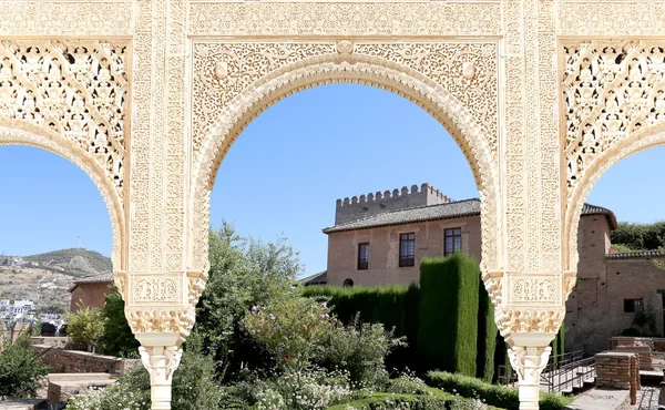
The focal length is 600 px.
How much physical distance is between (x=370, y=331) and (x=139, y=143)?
6969 millimetres

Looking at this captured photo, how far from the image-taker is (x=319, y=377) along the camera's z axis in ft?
27.3

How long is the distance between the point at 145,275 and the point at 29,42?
179 centimetres

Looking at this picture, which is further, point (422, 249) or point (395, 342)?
point (422, 249)

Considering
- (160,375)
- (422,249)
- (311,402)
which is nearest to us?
(160,375)

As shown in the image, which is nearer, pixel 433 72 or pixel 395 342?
pixel 433 72

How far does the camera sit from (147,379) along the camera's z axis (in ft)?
21.8

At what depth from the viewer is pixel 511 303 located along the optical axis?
12.4 ft

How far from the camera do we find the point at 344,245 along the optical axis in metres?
19.5

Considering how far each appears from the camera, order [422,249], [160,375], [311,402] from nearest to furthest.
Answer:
[160,375]
[311,402]
[422,249]

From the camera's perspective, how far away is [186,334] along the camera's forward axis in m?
3.85

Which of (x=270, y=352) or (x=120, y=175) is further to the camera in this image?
(x=270, y=352)

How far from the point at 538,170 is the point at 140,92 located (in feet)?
8.69

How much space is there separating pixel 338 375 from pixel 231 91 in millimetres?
6382

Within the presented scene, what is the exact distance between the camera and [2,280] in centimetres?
3981

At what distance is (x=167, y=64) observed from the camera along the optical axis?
399 cm

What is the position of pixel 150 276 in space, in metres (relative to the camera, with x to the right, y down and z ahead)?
(-1.15, 0.45, 3.81)

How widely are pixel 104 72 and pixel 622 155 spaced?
348cm

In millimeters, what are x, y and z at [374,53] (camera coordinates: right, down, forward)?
(279, -1014, 4039)

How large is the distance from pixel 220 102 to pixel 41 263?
4628cm

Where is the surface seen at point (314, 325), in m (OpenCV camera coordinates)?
(-0.28, 1.87, 9.34)

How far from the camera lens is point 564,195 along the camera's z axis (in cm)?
390

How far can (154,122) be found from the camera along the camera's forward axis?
12.9 feet
